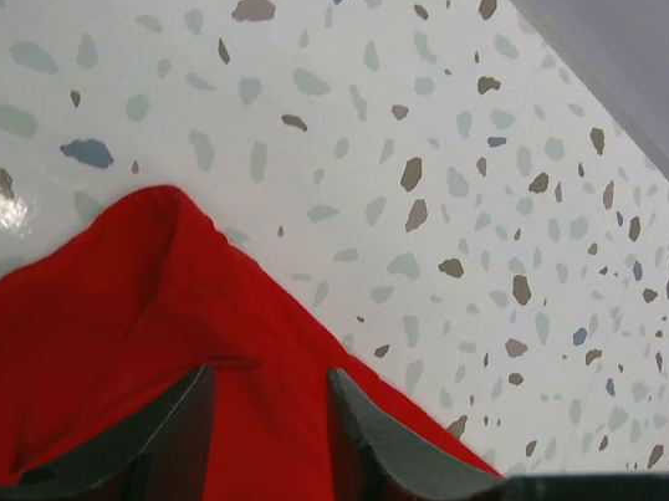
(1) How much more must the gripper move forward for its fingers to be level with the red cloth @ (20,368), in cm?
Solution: approximately 2cm
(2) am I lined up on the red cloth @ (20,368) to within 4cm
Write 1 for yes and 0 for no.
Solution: 0
